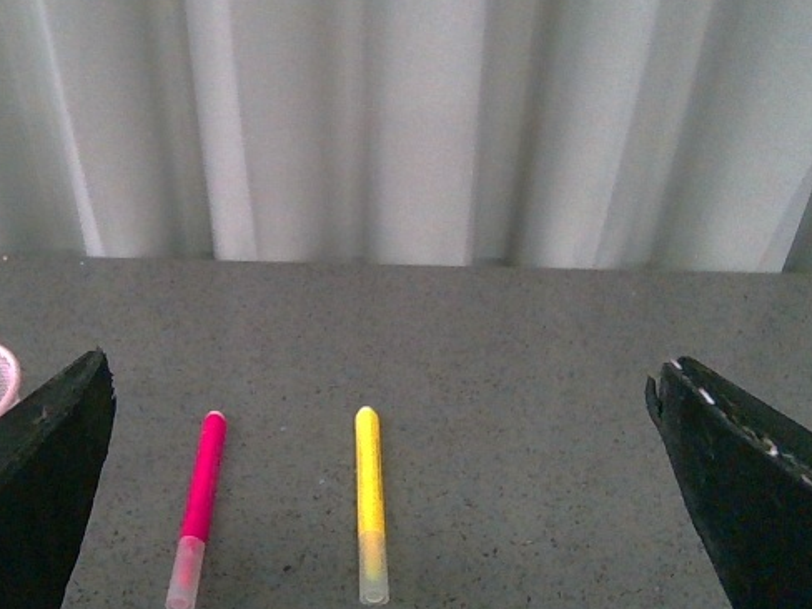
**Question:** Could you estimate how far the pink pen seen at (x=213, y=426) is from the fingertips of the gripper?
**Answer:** Roughly 373 millimetres

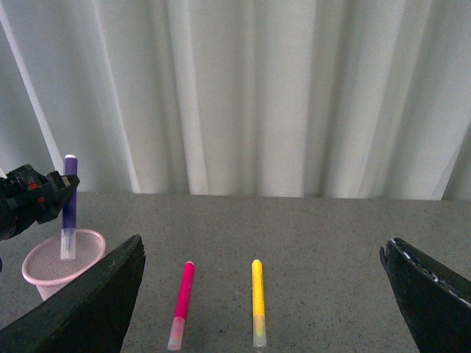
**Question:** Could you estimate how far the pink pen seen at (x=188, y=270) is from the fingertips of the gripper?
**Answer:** Roughly 370 millimetres

